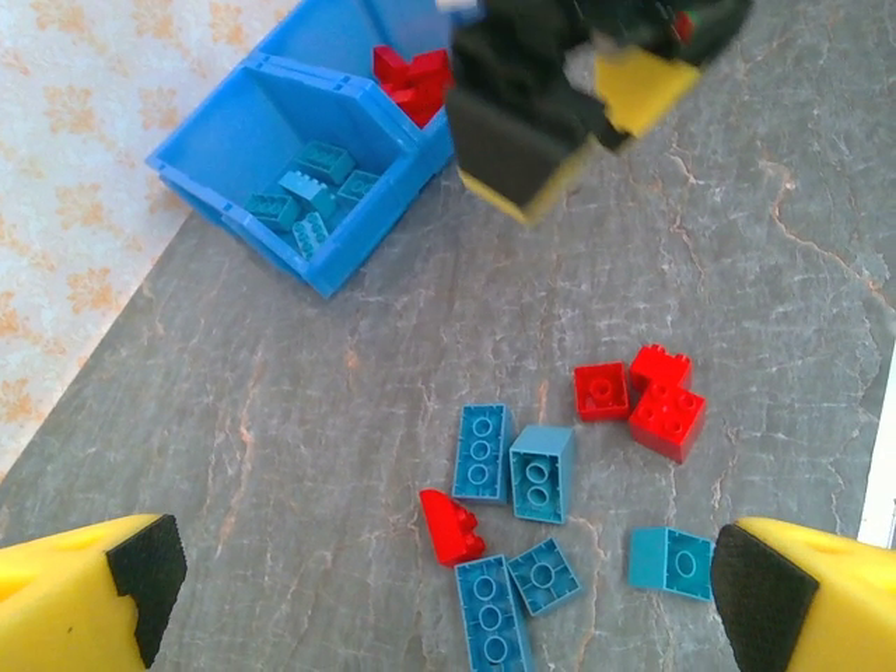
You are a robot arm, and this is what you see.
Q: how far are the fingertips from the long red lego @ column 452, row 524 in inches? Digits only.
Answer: 10.0
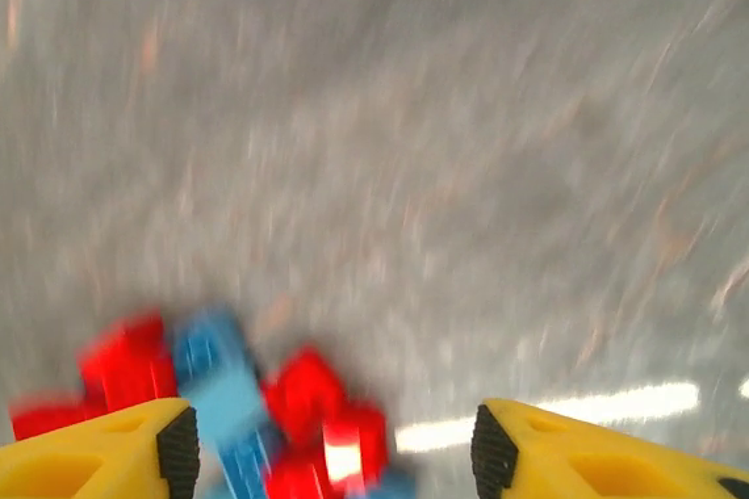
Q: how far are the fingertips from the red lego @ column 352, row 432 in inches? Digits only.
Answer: 6.6
